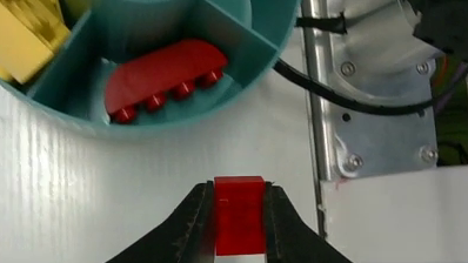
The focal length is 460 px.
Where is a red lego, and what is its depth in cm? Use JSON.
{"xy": [189, 65], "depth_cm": 22.3}
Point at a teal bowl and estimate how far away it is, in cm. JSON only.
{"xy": [245, 8], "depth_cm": 25.4}
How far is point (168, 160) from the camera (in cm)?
27.6
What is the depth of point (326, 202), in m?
0.304
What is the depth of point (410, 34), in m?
0.253
